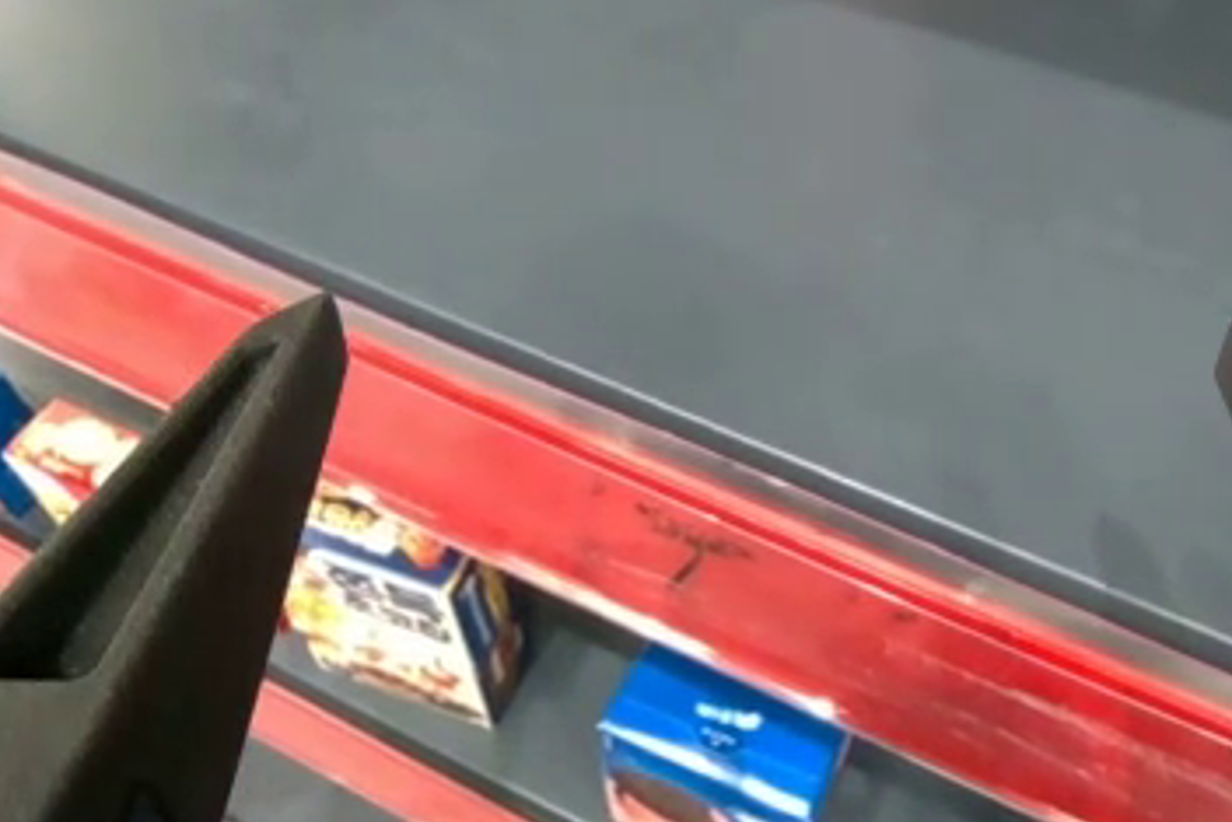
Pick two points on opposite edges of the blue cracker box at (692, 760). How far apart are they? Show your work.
Real span ≈ 9.8 cm
Edge pixels: (603, 718), (812, 817)
Apparent span = √((812 − 603)² + (817 − 718)²) = 231 px
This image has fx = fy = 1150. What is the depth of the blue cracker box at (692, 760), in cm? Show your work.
Distance from the camera = focal length × real span / apparent span = 1150 × 9.8 / 231 = 48.8 cm
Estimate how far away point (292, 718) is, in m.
0.66
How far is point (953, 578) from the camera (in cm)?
24.8
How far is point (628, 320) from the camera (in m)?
0.27
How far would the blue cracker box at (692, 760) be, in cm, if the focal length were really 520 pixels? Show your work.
Distance from the camera = focal length × real span / apparent span = 520 × 9.8 / 231 = 22.1 cm
